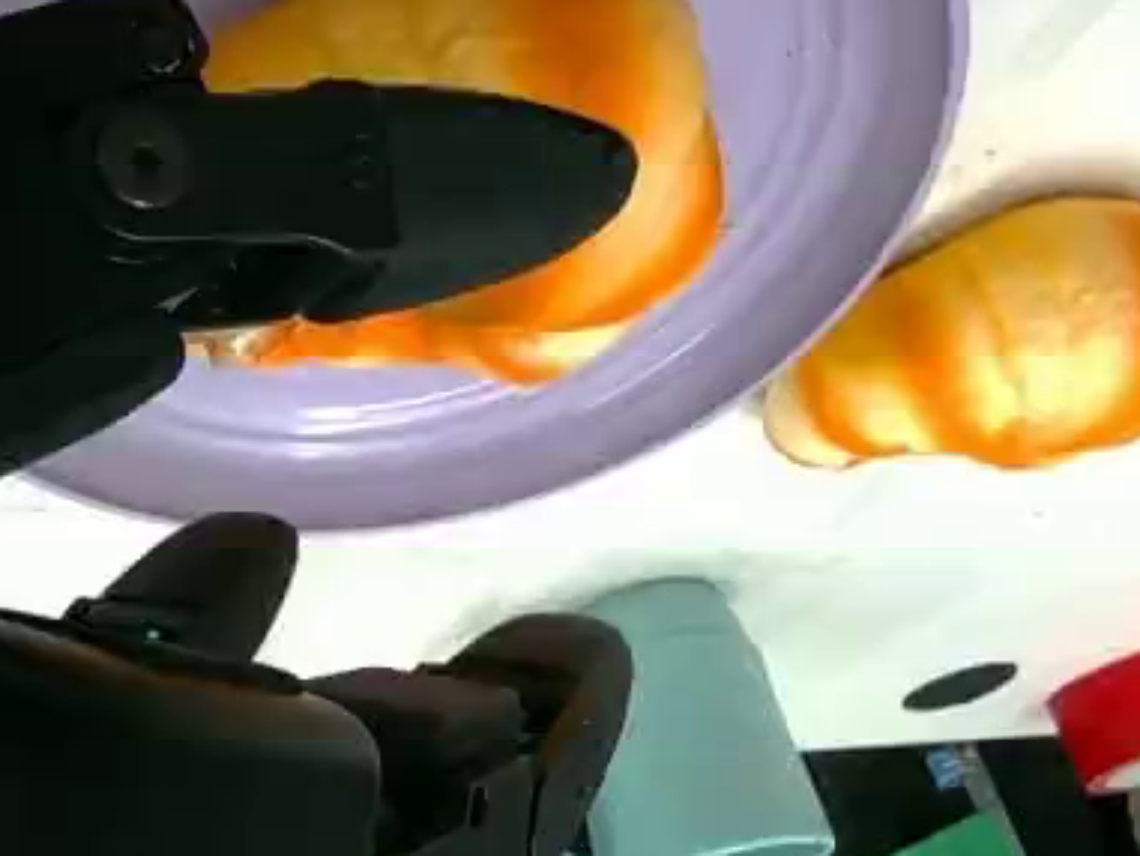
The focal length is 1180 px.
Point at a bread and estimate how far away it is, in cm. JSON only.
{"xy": [1039, 339], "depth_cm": 26.1}
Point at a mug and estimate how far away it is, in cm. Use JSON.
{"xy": [707, 812], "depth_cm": 37.3}
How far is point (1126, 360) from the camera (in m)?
0.264
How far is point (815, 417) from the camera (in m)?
0.295
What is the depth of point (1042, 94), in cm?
24.4
